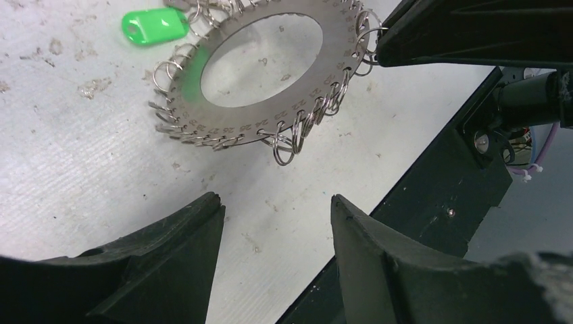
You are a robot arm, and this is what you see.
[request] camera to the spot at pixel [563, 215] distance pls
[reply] About 47.1 centimetres from the camera.
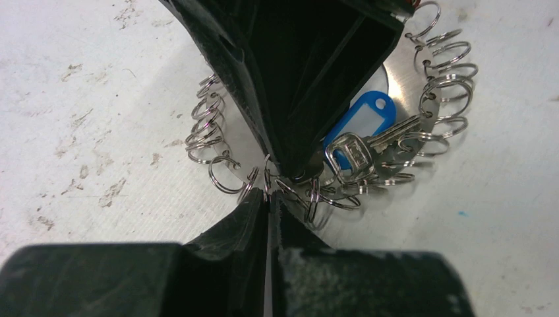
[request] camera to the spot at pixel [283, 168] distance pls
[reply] About 13.1 centimetres from the camera.
